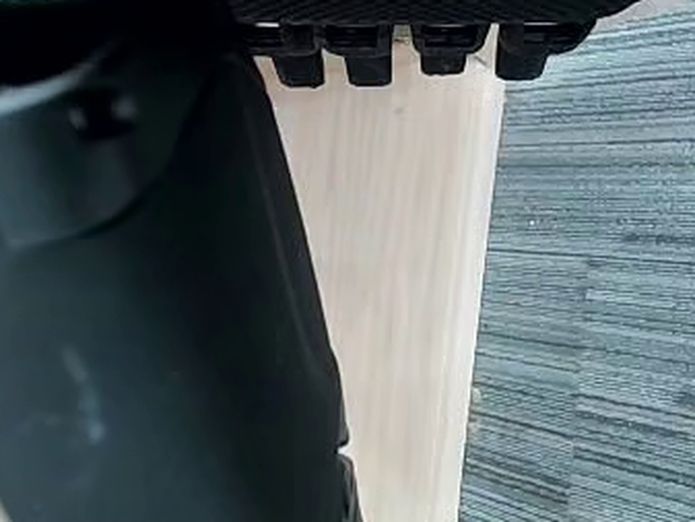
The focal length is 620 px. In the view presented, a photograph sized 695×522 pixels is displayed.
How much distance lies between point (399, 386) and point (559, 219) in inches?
9.79

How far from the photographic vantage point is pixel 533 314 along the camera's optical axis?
0.647m

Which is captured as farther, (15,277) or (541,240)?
(541,240)

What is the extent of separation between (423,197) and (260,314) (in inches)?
24.27

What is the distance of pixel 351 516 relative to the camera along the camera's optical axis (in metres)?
0.092

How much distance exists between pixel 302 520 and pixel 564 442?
60.5cm

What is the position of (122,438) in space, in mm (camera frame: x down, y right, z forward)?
(16, -20, 60)

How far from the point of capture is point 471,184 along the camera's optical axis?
26.08 inches

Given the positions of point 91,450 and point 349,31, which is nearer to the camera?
point 91,450

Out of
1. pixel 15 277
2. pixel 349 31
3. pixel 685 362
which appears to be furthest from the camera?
pixel 685 362

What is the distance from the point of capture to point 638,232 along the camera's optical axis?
582mm

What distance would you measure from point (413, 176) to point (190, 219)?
2.081 ft

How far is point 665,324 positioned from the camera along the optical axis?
561 mm

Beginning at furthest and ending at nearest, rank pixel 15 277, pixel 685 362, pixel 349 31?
pixel 685 362, pixel 349 31, pixel 15 277

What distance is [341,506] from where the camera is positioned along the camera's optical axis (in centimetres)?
8.6

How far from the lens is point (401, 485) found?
0.675 meters

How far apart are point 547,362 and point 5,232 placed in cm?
63.7

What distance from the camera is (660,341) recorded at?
563 millimetres

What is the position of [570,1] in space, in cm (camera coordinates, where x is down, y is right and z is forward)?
(-3.2, 2.7, 7.2)

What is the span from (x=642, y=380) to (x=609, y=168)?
0.211 meters

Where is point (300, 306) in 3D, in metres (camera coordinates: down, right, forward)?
(0.005, -0.005, 0.071)

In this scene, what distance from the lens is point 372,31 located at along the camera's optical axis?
4.26 inches
